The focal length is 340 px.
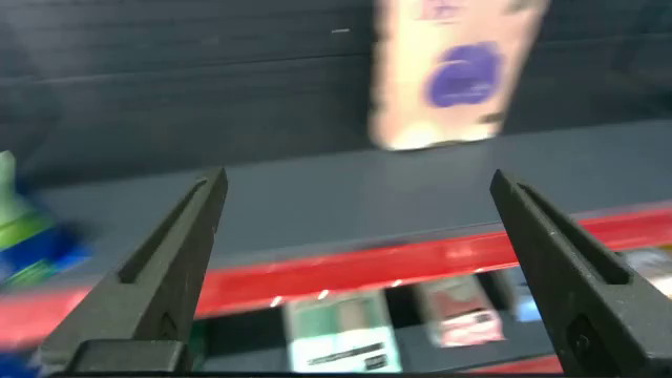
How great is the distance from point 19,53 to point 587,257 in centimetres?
63.3

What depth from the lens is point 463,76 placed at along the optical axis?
0.343 m

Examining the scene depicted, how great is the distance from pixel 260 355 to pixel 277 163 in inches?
17.31

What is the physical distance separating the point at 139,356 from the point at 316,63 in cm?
51.1

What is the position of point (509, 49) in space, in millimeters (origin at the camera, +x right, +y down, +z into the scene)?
(174, -144, 341)

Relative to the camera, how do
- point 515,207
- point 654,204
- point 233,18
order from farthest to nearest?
point 233,18 → point 654,204 → point 515,207

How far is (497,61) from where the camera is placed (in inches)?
13.57

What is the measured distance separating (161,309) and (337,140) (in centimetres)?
38.6

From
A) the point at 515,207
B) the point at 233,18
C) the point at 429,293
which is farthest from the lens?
the point at 429,293

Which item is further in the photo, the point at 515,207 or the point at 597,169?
the point at 597,169

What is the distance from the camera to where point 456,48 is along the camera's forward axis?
32.0cm

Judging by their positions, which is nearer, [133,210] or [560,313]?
[560,313]

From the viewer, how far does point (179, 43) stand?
18.67 inches

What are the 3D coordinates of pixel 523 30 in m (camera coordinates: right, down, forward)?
(0.184, -0.159, 0.334)

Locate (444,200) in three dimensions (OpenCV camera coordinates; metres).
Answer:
(0.115, 0.005, 0.360)

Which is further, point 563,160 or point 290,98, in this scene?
point 290,98

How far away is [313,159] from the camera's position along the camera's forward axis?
42.7 cm

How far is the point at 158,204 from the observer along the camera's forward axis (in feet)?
1.260

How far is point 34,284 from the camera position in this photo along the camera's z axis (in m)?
0.306

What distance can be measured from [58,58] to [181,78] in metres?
0.153

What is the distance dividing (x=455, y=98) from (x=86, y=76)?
492mm

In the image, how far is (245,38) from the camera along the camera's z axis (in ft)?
1.582

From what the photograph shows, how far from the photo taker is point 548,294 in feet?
0.312
